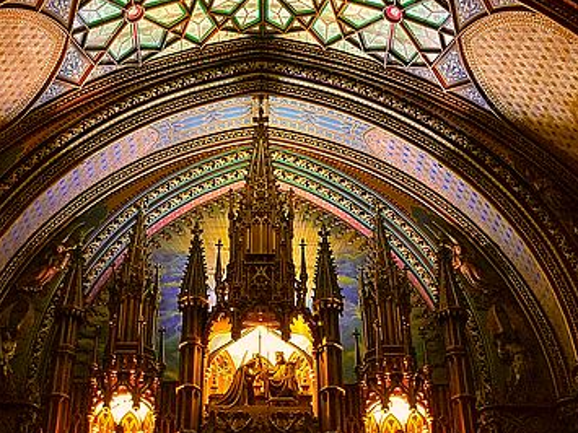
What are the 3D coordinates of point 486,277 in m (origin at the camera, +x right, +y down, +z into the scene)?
(4.21, 1.31, 19.30)

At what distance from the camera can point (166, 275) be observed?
818 inches

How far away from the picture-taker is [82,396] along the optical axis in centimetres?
1663

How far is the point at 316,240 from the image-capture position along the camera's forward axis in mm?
21692

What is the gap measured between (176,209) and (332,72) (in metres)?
4.88

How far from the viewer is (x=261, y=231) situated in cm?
1902

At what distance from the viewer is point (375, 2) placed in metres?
18.9

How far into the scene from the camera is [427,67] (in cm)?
1935

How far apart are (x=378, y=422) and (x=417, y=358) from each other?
2.30 meters

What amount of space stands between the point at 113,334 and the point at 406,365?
225 inches

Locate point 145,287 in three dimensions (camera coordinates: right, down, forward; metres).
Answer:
(-2.98, 1.49, 18.98)

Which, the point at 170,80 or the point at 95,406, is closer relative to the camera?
the point at 95,406

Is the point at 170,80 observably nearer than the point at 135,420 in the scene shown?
No

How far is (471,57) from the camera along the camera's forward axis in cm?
1856

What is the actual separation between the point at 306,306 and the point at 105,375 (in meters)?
4.25

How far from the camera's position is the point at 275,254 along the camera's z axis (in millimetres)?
18603

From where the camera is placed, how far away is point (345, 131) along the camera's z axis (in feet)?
68.4

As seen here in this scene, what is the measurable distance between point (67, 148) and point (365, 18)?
675 cm

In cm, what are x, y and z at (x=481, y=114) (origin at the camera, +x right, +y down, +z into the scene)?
(400, -209, 1911)

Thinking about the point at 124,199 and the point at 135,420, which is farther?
the point at 124,199

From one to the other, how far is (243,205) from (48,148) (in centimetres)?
418
